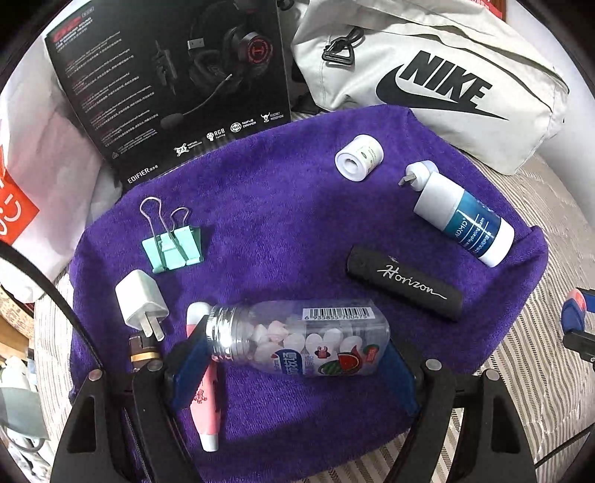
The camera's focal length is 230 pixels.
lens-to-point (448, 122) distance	16 cm
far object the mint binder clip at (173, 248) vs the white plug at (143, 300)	the mint binder clip
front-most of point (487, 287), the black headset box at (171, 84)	point (487, 287)
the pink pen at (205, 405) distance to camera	10 cm
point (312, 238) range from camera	15 cm
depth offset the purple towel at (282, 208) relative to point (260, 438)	7 cm
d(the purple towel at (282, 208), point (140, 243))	12 cm
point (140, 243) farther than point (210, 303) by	2 cm
